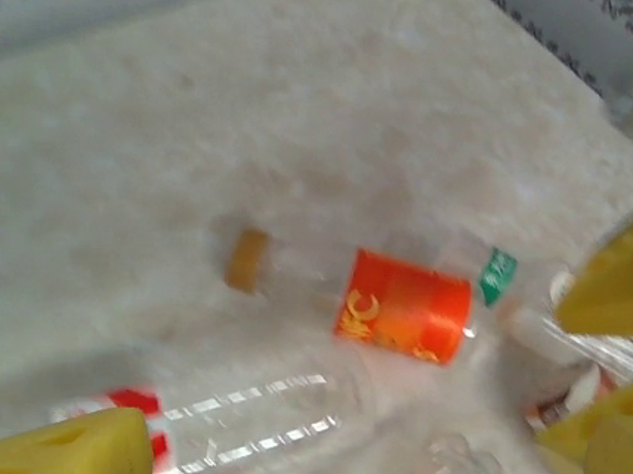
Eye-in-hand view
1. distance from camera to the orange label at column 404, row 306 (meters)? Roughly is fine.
Approx. 0.35 meters.
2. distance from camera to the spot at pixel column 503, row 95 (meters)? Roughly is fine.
Approx. 0.56 meters.
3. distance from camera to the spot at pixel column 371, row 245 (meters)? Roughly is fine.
Approx. 0.43 meters.
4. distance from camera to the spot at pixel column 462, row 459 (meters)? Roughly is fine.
Approx. 0.36 meters.
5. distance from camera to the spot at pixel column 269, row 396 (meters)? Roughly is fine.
Approx. 0.36 meters.
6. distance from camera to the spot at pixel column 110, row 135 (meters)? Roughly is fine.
Approx. 0.44 meters.
